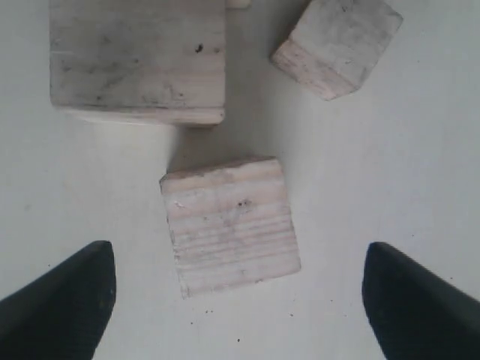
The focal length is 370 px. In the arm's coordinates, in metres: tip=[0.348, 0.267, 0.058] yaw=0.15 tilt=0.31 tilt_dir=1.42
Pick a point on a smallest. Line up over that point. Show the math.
Smallest: at (337, 41)
Going straight down, the gripper lands at: (228, 237)
Gap right in the picture ≈ 0.047 m
Gap up in the picture ≈ 0.085 m
Picture right, in the arm's axes = (cos(yaw), sin(yaw)) = (cos(0.15), sin(0.15)) = (0.989, 0.149)
Picture up, in the arm's axes = (-sin(yaw), cos(yaw)) = (-0.149, 0.989)
Move = gap right × picture right + gap up × picture up = 0.047 × (0.989, 0.149) + 0.085 × (-0.149, 0.989) = (0.034, 0.091) m
Goal = tip + move = (0.348, 0.267) + (0.034, 0.091) = (0.382, 0.358) m
Length of the move = √(0.034² + 0.091²) = 0.097 m
Already lined up (within 0.02 m)? 0.097 ≥ 0.02, so no
